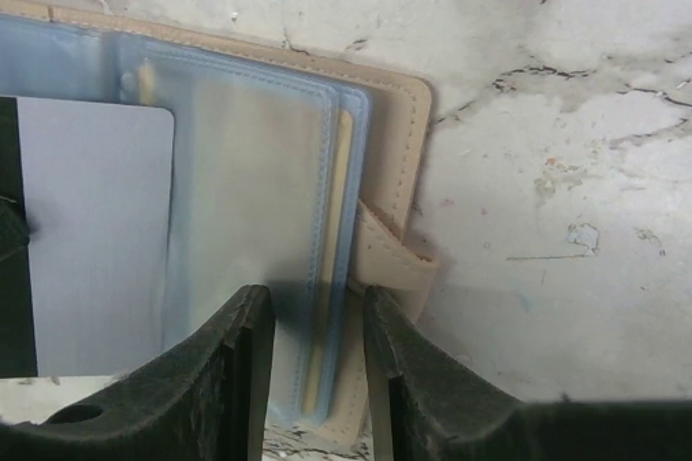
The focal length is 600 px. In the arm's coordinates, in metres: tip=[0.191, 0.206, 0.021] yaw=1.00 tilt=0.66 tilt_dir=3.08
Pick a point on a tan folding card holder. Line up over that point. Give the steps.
Tan folding card holder: at (387, 266)
Where the gripper would land: (319, 297)
Error right in the image ≈ 0.017 m
Error up in the image ≈ 0.009 m
Image right, in the arm's axes = (cos(yaw), sin(yaw)) = (cos(1.00), sin(1.00)) = (0.540, 0.841)
Image up, in the arm's axes = (-sin(yaw), cos(yaw)) = (-0.841, 0.540)
Move = error right × image right + error up × image up = 0.017 × (0.540, 0.841) + 0.009 × (-0.841, 0.540) = (0.002, 0.019) m
Target = tip + move = (0.191, 0.206) + (0.002, 0.019) = (0.193, 0.225) m
Distance to move = √(0.002² + 0.019²) = 0.019 m
Lined up to begin with (within 0.02 m)? 0.019 < 0.02, so yes
